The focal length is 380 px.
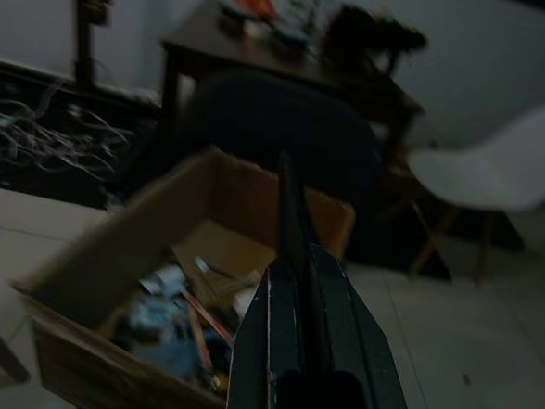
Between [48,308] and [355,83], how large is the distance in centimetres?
80.5

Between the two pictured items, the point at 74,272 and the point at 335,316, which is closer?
the point at 335,316

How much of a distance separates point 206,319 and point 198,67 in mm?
577

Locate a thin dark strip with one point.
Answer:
(286, 200)

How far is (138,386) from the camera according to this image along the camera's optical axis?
0.38 meters

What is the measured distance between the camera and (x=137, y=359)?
1.167 ft

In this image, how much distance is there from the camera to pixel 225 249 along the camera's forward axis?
73.4 centimetres

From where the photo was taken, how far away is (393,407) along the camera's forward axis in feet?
0.21

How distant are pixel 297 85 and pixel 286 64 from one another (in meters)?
0.23

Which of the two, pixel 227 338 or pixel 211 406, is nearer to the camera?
pixel 211 406

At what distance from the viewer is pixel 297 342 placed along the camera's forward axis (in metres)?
0.07

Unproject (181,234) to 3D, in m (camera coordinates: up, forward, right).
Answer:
(-0.055, 0.704, -0.171)

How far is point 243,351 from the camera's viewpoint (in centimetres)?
7.3

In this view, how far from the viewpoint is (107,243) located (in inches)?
18.77

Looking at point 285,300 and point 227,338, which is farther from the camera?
point 227,338

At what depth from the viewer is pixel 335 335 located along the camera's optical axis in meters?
0.07

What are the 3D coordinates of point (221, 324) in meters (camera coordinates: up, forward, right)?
(-0.169, 0.532, -0.073)

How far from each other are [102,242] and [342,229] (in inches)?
15.88
